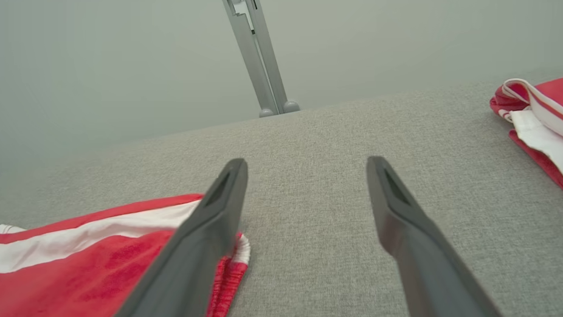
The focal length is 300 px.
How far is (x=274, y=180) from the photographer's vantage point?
293 millimetres

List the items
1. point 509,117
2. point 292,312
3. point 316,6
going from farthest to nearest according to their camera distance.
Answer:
1. point 316,6
2. point 509,117
3. point 292,312

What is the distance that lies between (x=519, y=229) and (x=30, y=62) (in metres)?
1.028

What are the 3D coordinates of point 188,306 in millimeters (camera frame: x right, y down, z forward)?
(-19, 31, 64)

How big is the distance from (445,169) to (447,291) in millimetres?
209

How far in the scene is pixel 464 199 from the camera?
215mm

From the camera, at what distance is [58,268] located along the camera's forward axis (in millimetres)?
243

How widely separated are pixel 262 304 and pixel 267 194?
0.101m

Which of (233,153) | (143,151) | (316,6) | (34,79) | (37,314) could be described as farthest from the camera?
(34,79)

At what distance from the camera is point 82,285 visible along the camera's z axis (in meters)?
0.222

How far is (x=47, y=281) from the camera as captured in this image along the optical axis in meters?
0.231

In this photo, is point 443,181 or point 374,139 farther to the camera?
point 374,139

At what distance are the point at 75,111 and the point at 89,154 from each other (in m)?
0.439

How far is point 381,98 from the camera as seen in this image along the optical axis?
0.396 metres

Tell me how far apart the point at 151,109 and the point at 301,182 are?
2.178ft

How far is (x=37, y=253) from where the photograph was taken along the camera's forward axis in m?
0.277

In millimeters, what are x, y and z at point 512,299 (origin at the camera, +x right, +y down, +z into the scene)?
(126, 77, 159)

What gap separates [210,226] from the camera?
80 mm

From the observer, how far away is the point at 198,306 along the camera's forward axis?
0.226 ft

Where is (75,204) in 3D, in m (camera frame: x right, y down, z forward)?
(-0.240, 0.054, 0.364)

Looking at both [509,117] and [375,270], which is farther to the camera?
[509,117]

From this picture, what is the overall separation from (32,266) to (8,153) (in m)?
0.962

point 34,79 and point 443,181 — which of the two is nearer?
point 443,181
